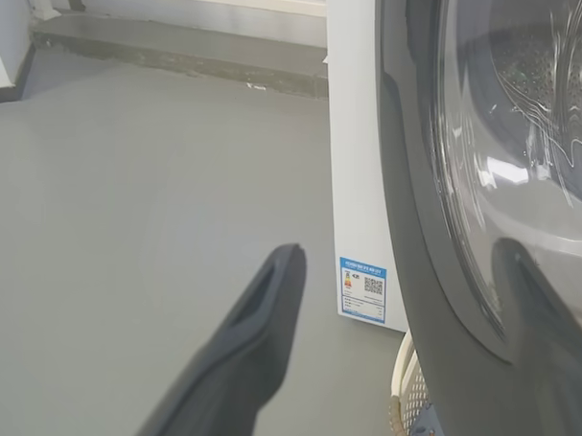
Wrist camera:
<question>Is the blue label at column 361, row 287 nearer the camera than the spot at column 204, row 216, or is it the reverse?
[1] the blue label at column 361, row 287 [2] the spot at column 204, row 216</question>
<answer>1</answer>
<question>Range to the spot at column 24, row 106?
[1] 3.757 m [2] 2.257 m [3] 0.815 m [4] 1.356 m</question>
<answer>4</answer>
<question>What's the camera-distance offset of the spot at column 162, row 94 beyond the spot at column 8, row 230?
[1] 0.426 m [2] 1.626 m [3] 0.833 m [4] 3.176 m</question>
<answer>1</answer>
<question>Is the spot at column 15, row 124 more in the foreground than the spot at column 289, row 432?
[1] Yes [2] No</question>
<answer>2</answer>
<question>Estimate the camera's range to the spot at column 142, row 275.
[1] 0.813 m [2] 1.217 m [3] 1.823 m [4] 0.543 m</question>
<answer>1</answer>
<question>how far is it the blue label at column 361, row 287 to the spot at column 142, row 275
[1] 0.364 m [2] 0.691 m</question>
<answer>1</answer>
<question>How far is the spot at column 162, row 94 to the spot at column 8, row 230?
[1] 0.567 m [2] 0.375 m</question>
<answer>1</answer>
